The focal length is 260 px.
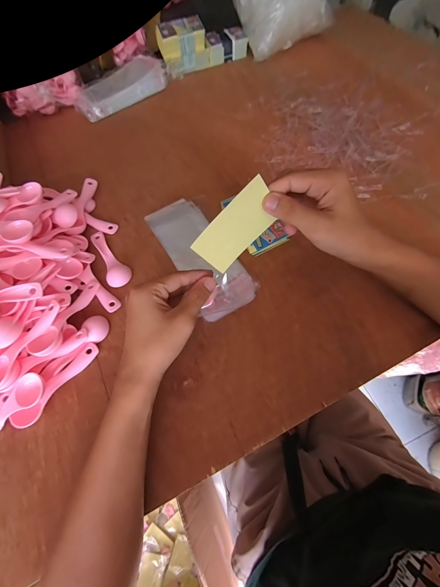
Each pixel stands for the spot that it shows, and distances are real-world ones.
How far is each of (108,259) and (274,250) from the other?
253 mm

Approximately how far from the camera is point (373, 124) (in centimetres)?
51.0

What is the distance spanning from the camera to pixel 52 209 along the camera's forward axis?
0.393m

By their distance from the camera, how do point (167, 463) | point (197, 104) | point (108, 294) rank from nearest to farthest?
point (167, 463) < point (108, 294) < point (197, 104)

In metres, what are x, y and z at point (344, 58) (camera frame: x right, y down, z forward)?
(0.294, -0.554, 0.615)

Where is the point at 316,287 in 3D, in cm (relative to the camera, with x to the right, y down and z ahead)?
(13.4, -0.9, 36.2)

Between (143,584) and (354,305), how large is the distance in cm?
90.1

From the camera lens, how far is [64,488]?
0.925ft

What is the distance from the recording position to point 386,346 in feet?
1.059

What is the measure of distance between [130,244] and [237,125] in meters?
0.337

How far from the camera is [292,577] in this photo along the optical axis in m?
0.351

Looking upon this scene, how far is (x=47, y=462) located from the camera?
0.293 metres

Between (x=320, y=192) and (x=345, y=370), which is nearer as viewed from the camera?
(x=320, y=192)

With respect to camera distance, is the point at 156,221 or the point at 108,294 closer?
the point at 108,294

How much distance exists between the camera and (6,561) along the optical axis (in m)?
0.258

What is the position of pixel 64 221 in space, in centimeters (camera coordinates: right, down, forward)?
(-23.5, -10.8, 39.3)

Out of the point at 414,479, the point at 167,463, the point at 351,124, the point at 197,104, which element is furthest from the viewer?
the point at 197,104

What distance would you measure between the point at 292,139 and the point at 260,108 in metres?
0.127

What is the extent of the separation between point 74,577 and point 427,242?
552 millimetres

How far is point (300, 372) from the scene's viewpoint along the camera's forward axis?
31.5 cm

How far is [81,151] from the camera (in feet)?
1.771

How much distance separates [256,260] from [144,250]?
0.577 feet

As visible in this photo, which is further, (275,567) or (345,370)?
(275,567)
